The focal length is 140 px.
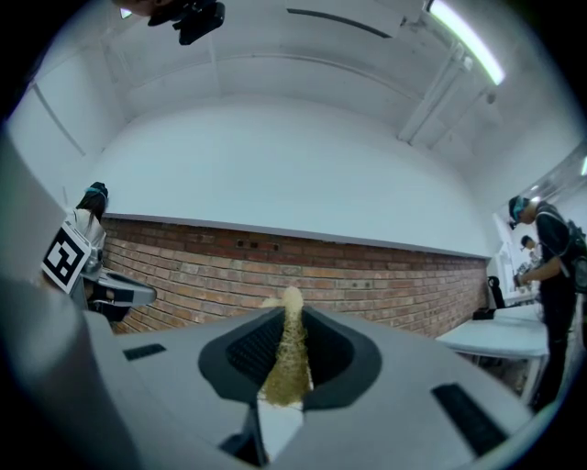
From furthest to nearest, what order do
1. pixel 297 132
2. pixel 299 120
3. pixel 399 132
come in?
pixel 399 132 > pixel 299 120 > pixel 297 132

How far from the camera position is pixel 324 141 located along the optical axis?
0.909 meters

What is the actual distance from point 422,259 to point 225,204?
1373mm

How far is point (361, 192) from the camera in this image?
77.6cm

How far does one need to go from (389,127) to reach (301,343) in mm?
2245

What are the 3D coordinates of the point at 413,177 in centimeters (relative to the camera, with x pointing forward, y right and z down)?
(96.1, 106.1, -53.4)

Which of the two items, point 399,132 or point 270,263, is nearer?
point 270,263

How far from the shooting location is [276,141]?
2.747 feet

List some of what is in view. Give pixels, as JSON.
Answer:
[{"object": "yellow sponge", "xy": [286, 362]}]

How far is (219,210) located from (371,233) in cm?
77.4

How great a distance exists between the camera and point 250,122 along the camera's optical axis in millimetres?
898

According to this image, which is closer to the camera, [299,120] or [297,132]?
[297,132]

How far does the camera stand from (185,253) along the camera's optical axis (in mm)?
645

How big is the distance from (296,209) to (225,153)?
60.2cm

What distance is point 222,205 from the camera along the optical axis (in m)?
0.623

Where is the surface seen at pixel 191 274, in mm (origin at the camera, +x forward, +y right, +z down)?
(613, -539, 197)

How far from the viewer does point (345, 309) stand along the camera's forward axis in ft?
2.155

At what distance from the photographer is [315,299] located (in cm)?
66.0
